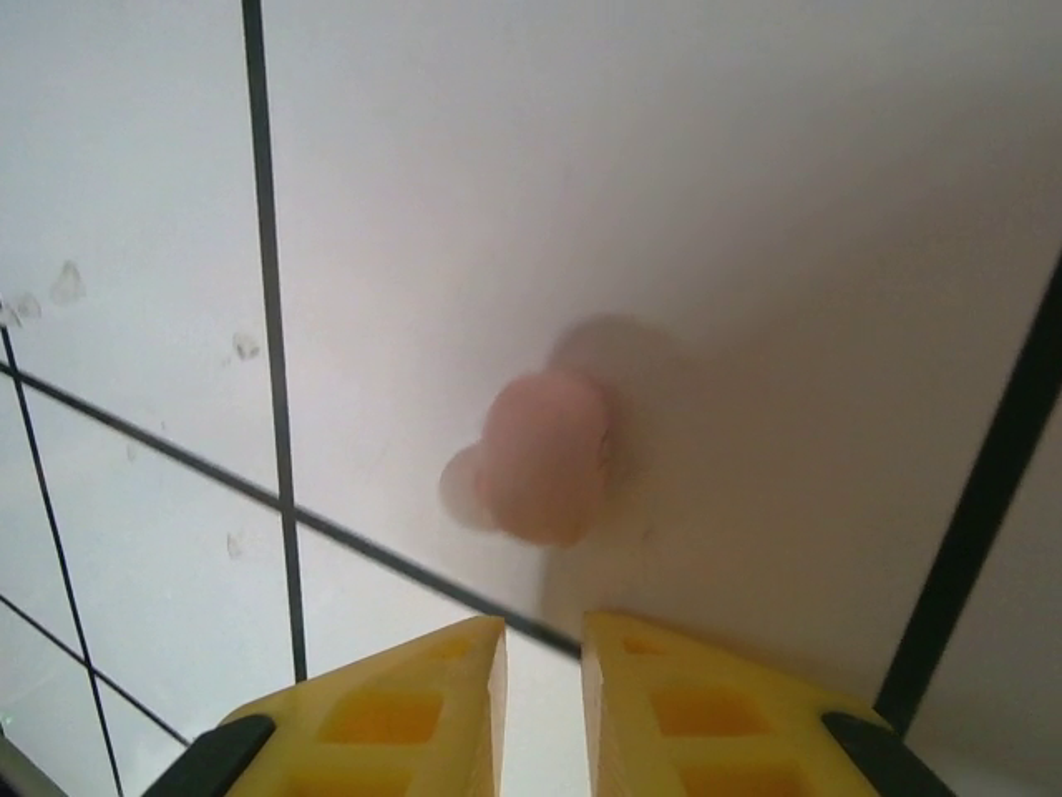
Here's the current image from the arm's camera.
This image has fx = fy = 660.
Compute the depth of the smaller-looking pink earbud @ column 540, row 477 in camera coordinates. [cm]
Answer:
8 centimeters or so.
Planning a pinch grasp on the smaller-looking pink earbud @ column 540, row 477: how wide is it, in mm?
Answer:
Just about 17 millimeters.
